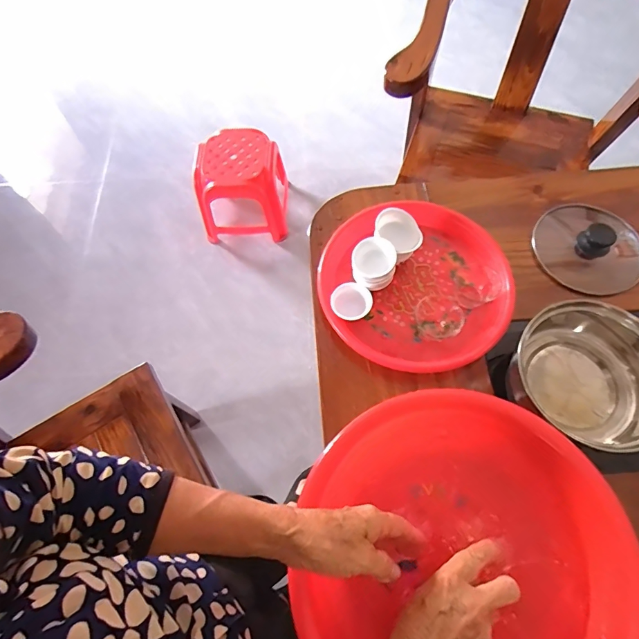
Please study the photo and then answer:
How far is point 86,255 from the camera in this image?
1.514 meters

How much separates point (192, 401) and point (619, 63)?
2363 mm

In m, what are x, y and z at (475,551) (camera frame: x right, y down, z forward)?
(0.143, 0.213, 0.379)

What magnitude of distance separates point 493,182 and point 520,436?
415 mm

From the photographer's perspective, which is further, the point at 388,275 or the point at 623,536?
the point at 388,275

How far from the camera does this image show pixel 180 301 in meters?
1.430

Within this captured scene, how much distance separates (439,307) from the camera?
0.560 m

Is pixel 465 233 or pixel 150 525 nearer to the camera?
pixel 150 525

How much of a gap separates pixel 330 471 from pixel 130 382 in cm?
62.0

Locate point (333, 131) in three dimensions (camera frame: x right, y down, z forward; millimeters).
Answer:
(57, -753, 1658)

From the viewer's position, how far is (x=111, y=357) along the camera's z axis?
1327 mm

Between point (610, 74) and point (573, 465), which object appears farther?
point (610, 74)

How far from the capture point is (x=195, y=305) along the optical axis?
1420 millimetres

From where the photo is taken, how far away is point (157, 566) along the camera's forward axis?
37.8cm

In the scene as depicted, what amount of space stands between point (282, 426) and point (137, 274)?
77.3cm

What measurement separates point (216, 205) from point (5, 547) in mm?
1413

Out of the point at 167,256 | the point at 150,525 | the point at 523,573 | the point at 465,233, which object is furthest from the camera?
the point at 167,256

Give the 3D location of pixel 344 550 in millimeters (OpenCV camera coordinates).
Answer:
(20, 181, 324)

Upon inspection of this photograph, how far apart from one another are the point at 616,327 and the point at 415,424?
0.767 feet

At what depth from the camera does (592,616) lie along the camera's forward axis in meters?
0.374

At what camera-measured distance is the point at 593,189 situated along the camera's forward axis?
0.668 meters

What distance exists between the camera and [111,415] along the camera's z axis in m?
0.840

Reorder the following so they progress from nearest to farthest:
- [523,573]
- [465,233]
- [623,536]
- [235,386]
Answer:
1. [623,536]
2. [523,573]
3. [465,233]
4. [235,386]
